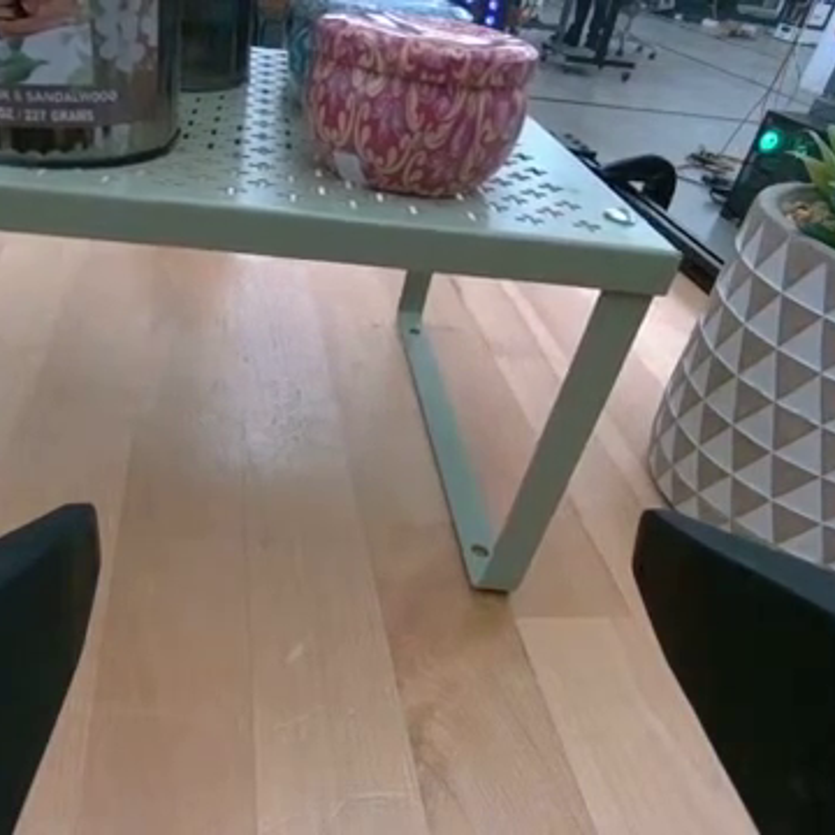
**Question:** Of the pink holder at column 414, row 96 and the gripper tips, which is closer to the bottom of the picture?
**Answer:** the gripper tips

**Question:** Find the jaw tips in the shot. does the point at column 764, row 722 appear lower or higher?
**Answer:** lower

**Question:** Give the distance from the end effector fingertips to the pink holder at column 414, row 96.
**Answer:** 12.7 centimetres

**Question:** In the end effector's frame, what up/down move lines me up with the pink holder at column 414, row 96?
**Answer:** up: 6.6 centimetres

